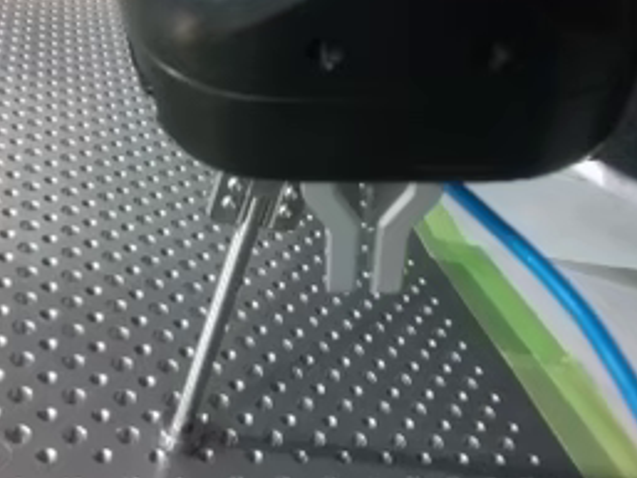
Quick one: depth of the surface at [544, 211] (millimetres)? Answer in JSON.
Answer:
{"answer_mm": 668}
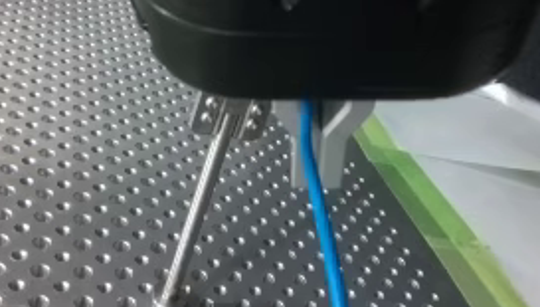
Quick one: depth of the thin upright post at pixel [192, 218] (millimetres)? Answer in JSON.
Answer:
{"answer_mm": 272}
